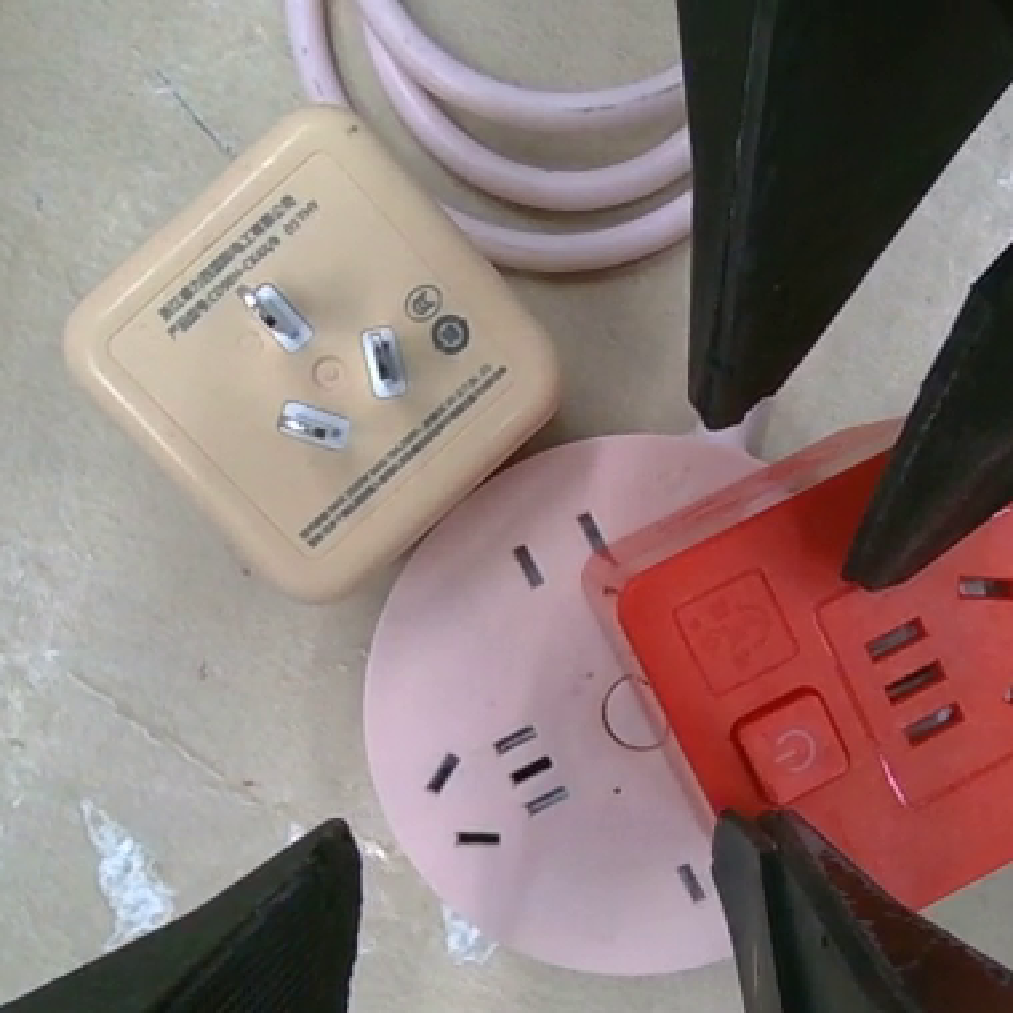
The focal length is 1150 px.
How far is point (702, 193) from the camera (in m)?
0.117
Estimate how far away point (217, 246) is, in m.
0.162
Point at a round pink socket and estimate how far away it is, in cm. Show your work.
Location: (547, 833)
Endpoints: (539, 959), (568, 445)
Span in pixels = √((568 − 539)² + (959 − 445)²) = 515 px
True span ≈ 9.4 cm
Distance from the camera = focal length × true span / span in pixels = 1150 × 9.4 / 515 = 21.0 cm
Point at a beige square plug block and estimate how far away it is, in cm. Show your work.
Location: (313, 353)
Endpoints: (184, 211), (451, 506)
Span in pixels = √((451 − 184)² + (506 − 211)²) = 398 px
True span ≈ 5.5 cm
Distance from the camera = focal length × true span / span in pixels = 1150 × 5.5 / 398 = 15.9 cm
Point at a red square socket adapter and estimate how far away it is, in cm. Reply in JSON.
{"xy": [918, 713], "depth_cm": 15.3}
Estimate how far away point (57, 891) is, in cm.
22.9
